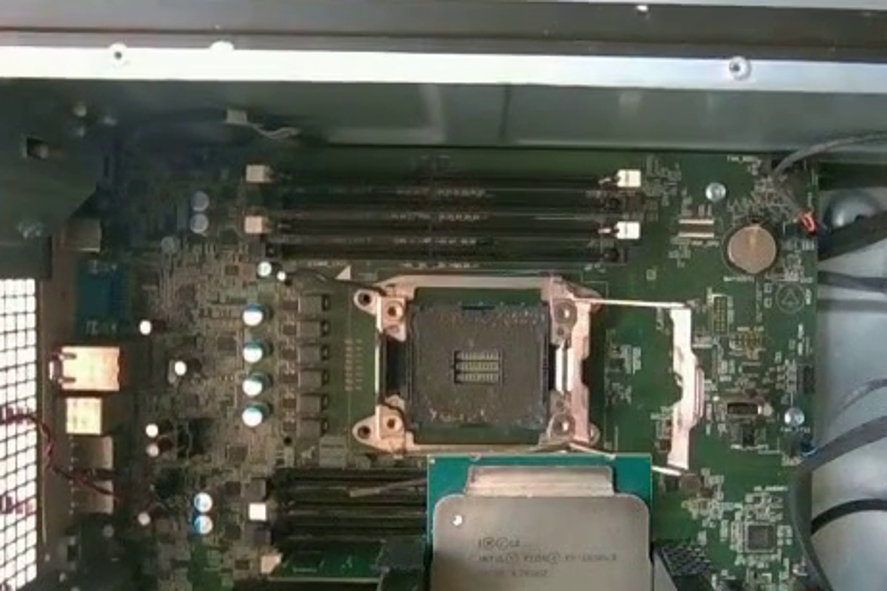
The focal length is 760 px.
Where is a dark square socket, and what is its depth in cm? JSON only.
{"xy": [478, 366], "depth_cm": 31.9}
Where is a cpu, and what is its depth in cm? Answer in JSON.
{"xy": [535, 582], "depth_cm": 14.4}
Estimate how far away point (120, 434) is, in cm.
30.8
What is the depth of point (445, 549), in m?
0.144
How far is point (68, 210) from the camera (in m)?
0.266
